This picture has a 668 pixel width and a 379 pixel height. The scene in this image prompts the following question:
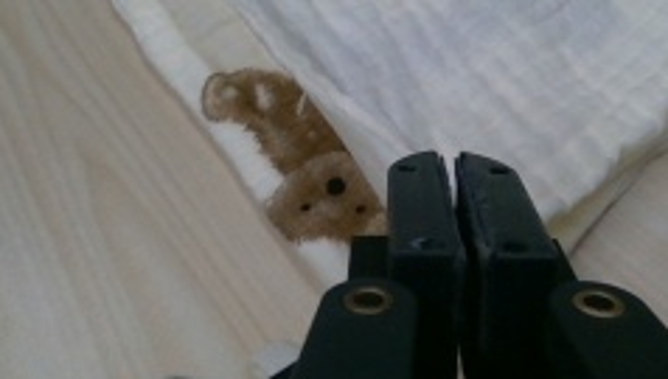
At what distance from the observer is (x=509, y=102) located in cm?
15.9

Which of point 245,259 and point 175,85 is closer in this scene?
point 245,259

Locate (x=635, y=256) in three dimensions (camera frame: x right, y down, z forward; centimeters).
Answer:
(7.0, 1.6, 13.6)

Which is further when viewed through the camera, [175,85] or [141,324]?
[175,85]

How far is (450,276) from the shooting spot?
2.96 inches

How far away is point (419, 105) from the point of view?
0.164 meters

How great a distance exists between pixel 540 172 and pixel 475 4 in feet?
0.215

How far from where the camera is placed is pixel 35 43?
0.716ft

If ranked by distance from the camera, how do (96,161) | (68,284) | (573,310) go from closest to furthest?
(573,310) → (68,284) → (96,161)

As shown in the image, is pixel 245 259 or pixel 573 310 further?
pixel 245 259

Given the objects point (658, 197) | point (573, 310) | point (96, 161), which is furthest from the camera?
point (96, 161)

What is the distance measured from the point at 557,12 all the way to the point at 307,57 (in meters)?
0.075

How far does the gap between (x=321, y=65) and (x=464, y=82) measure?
0.042 meters

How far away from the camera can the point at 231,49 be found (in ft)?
0.648

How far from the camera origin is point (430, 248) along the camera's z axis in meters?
0.078

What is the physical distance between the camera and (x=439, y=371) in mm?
77

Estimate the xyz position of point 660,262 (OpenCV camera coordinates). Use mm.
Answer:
(75, 17, 134)

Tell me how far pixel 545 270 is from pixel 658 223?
0.278ft

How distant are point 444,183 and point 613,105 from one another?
8.2 cm

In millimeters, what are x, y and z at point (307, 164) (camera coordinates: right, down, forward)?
(-7, -7, 166)

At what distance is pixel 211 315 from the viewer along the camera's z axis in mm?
151

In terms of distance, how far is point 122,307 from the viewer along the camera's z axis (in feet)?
0.515
